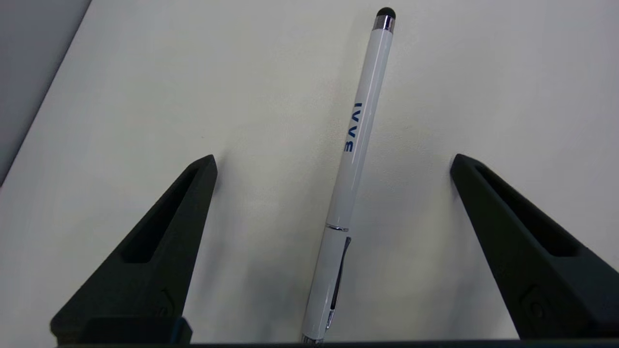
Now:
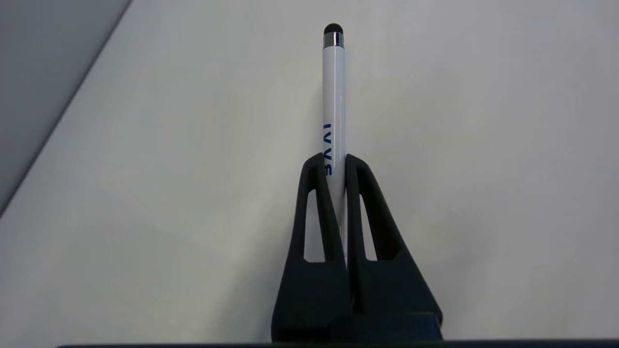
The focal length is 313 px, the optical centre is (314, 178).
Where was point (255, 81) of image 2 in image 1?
[263, 37]
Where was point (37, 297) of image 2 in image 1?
[31, 295]
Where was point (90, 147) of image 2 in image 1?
[77, 124]
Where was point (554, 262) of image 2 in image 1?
out of view
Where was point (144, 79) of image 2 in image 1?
[133, 41]
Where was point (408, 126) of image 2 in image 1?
[453, 83]
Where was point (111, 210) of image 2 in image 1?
[105, 197]
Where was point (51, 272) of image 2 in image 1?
[43, 267]
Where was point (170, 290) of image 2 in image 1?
hidden
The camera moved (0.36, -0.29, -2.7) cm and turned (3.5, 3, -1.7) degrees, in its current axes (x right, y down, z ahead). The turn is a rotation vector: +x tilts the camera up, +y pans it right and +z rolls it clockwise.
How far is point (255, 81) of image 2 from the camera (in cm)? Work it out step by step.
Match in image 1: (263, 37)
Lens distortion: small
Without the rotation = (263, 37) rotated by (-3.5, -3, 1.7) degrees = (251, 57)
Shift in y = 57 - 81 = -24 px
Pixels from centre = 57 - 178 = -121 px
Depth = (focal length × move down - pixels from centre × move ahead) / shift = (313 × (-0.29) - (-121) × (-2.7)) / (-24) = (-90.77 - 326.7) / (-24) = -417.47 / (-24) = 17.4 cm
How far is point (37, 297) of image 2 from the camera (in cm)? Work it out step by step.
Match in image 1: (31, 295)
Lens distortion: small
Without the rotation = (31, 295) rotated by (-3.5, -3, 1.7) degrees = (-12, 315)
Shift in x = -12 - 37 = -49 px
Pixels from centre = -12 - 314 = -326 px
Depth = (focal length × move right - pixels from centre × move ahead) / shift = (313 × 0.36 - (-326) × (-2.7)) / (-49) = (112.68 - 880.2) / (-49) = -767.52 / (-49) = 15.7 cm
